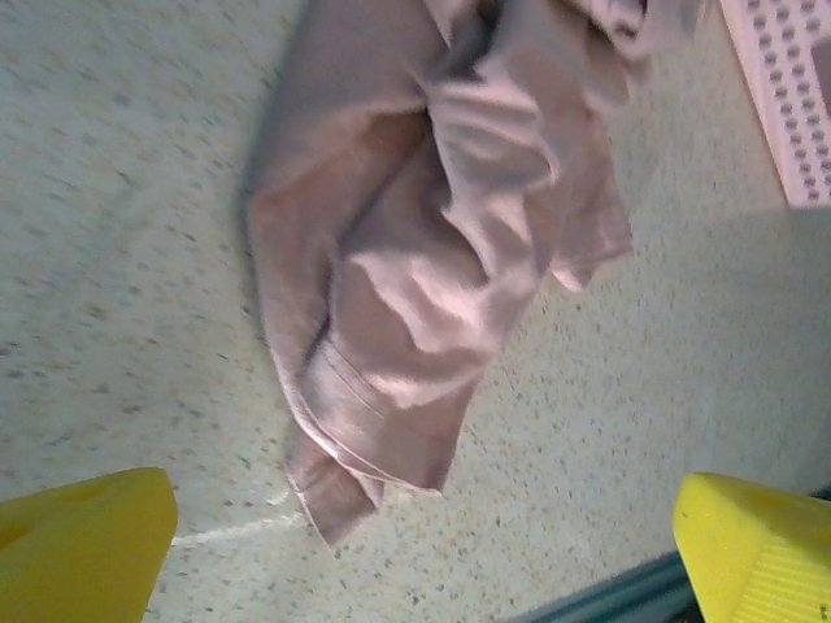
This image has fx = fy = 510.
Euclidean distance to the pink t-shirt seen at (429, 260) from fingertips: 0.118 m
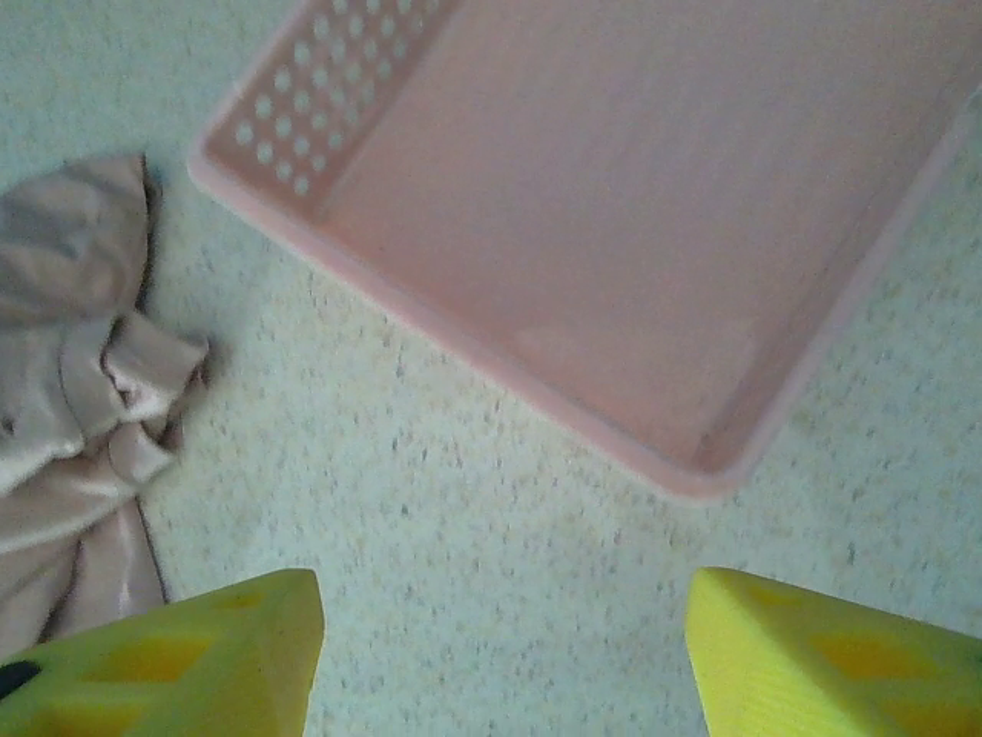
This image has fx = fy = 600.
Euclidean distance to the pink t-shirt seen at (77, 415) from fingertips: 0.268 m
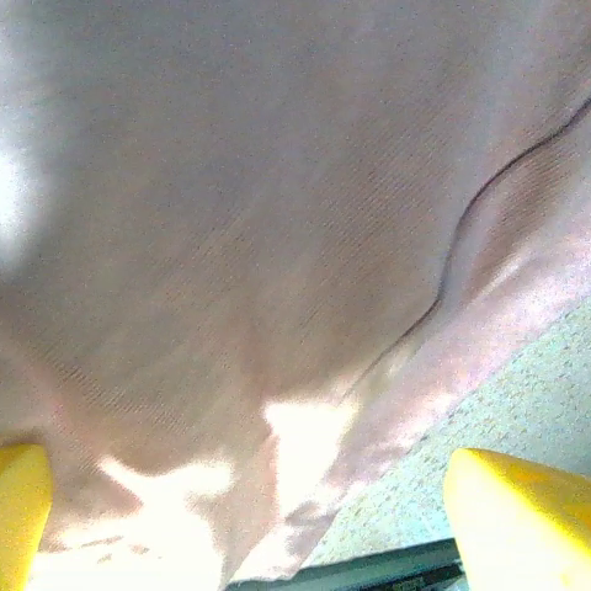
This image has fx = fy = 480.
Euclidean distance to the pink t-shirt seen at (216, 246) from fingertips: 0.044 m
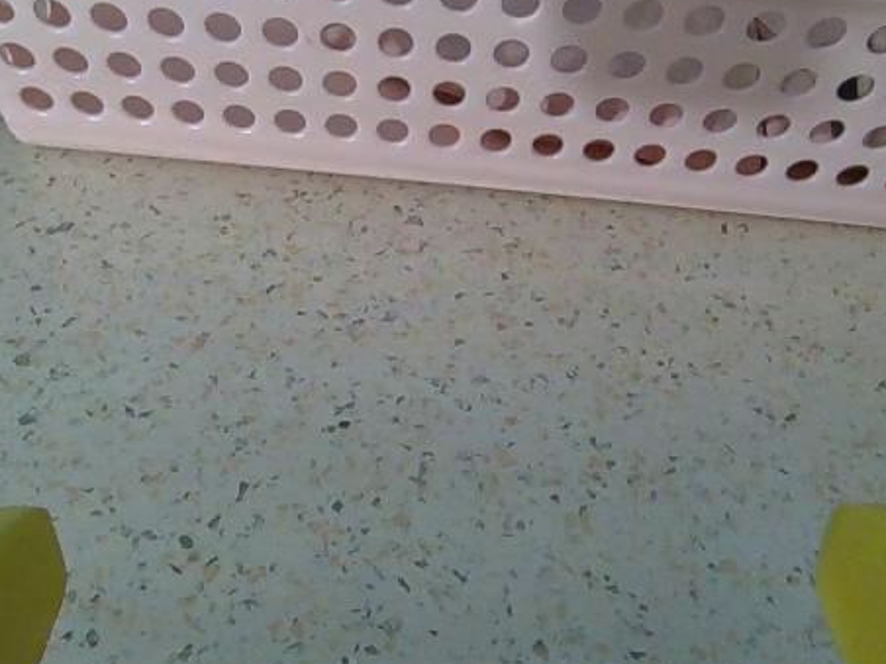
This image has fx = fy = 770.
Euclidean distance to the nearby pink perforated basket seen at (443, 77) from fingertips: 0.132 m
